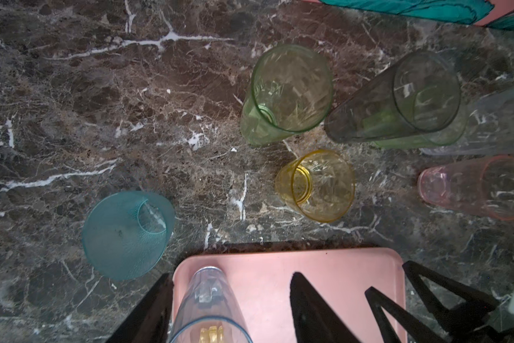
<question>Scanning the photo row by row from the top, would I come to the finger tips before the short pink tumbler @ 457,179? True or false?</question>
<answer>False.</answer>
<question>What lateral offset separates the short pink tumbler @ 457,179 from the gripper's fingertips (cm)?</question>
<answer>34.3 centimeters right, more or less.</answer>
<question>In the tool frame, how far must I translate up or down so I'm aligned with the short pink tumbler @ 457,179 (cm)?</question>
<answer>Move the gripper 5.6 centimeters down.</answer>
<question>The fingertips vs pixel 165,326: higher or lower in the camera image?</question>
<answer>In the camera image, the fingertips appear higher than pixel 165,326.</answer>
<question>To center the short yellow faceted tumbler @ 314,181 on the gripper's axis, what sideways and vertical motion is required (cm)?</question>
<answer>Go 14.8 centimeters right and 7.9 centimeters down.</answer>
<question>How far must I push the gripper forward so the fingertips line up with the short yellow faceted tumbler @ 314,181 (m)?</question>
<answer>0.229 meters more.</answer>
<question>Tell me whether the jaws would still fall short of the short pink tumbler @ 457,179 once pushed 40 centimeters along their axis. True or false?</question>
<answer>False</answer>
